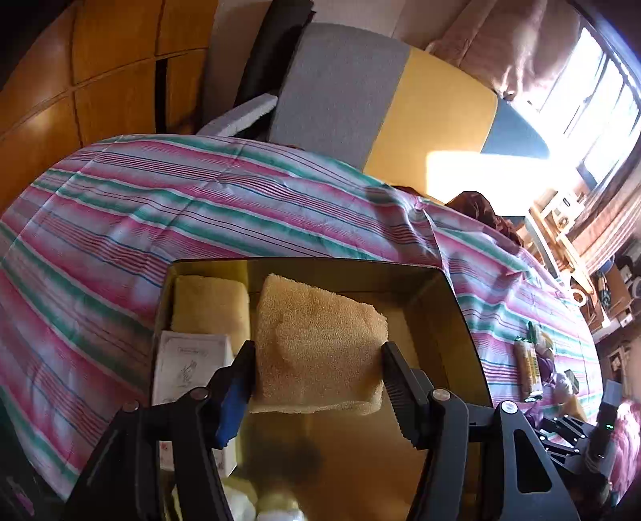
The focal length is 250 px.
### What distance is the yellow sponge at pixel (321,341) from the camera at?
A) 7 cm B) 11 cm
B) 11 cm

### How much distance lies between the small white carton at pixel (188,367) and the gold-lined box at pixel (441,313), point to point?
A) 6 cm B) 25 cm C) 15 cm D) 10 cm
B) 25 cm

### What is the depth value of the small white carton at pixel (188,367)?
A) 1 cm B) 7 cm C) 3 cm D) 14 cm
D) 14 cm

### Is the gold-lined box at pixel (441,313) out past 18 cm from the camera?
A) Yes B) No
A) Yes

